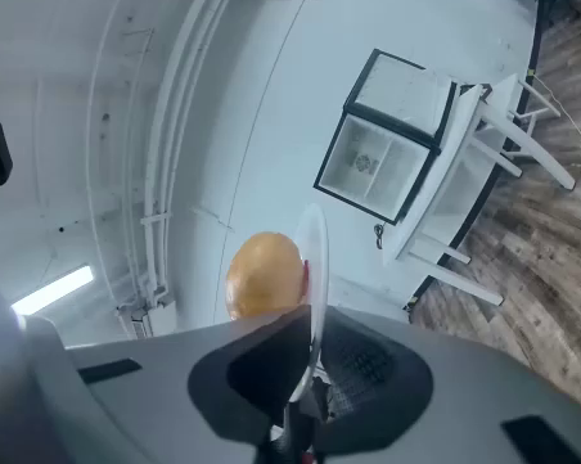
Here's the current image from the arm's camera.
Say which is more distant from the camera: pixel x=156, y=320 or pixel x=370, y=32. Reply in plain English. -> That would be pixel x=156, y=320.
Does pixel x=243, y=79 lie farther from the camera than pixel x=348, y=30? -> yes
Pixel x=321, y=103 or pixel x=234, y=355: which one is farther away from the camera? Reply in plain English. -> Pixel x=321, y=103.
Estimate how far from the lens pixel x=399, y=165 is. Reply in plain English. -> I'd estimate 93.2 cm.
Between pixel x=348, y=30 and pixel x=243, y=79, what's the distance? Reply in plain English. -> ~104.8 cm
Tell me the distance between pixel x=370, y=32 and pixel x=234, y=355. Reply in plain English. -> It's about 196.4 cm.
